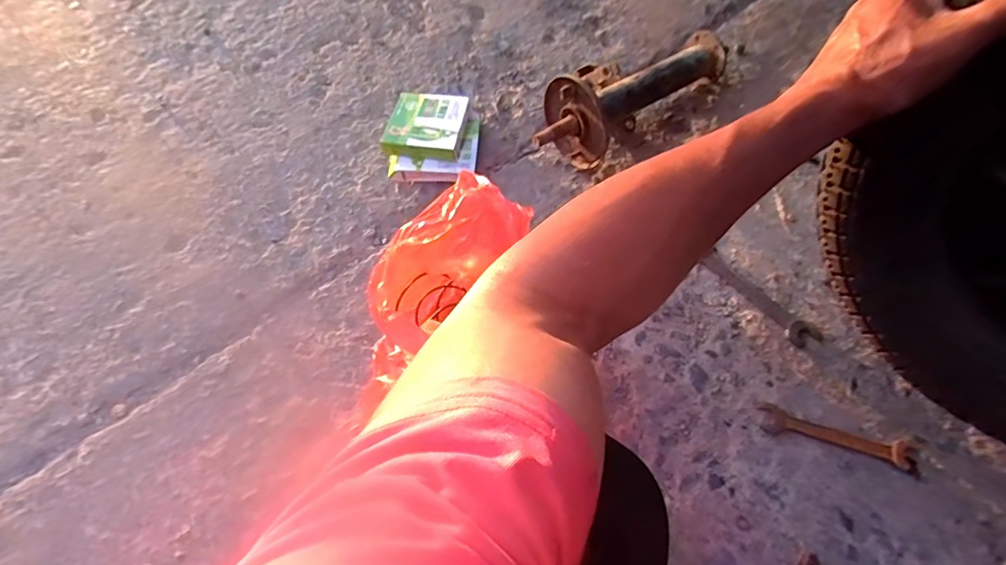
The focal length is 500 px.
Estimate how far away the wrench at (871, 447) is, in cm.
63.4
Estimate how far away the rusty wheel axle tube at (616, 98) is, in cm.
81.6
